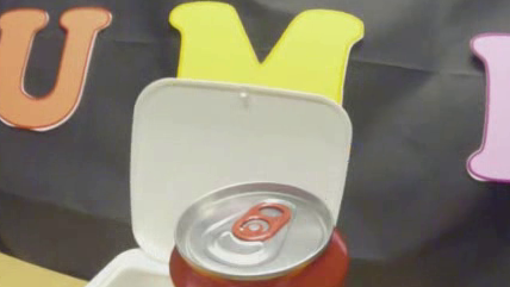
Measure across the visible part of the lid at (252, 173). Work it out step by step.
Physical size ≈ 19.5 cm
Endpoints: (130, 168), (344, 177)
Size in the image = sqrt((344 - 130)^2 + (177 - 168)^2) = 214 px
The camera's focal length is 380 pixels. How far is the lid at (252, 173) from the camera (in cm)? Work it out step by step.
Distance = focal length * physical size / size in the image = 380 * 19.5 / 214 = 34.6 cm
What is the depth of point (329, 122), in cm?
32.4
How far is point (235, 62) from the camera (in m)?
0.658
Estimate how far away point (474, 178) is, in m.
0.607
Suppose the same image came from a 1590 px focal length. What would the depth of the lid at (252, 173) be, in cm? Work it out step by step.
Distance = focal length * physical size / size in the image = 1590 * 19.5 / 214 = 144.9 cm
